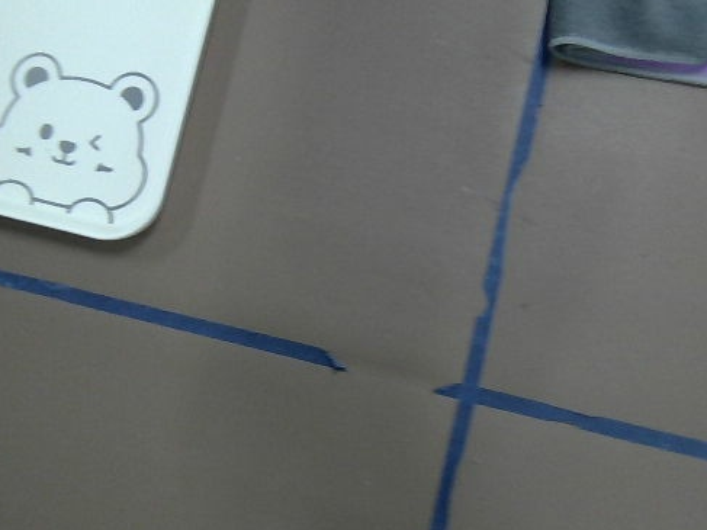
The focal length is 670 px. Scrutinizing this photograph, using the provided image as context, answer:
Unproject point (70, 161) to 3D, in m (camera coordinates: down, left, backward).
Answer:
(-0.066, 0.181, -0.434)

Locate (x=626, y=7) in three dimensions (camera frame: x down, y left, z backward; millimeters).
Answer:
(-150, -159, -394)

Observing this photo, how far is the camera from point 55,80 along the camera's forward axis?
444 mm

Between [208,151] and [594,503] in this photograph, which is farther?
[208,151]

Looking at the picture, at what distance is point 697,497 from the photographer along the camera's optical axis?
366 mm

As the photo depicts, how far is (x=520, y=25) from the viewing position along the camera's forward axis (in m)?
0.414

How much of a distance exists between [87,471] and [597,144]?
36.5cm

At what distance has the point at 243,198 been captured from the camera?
420 millimetres

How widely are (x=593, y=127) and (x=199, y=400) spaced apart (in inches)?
11.30

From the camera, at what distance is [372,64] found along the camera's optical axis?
0.422m

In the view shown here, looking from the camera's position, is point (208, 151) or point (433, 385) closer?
point (433, 385)

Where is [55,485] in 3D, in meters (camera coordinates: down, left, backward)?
(0.135, 0.182, -0.409)

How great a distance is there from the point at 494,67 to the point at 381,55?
7.0 centimetres

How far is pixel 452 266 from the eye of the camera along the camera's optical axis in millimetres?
399

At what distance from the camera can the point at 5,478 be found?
41.3cm

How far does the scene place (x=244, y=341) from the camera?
0.407 metres

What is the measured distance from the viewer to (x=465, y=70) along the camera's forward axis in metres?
0.414

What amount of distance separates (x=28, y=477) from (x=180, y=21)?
0.992ft

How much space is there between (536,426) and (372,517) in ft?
0.356

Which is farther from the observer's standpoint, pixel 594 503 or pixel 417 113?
pixel 417 113

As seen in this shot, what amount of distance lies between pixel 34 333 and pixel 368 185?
22.9cm
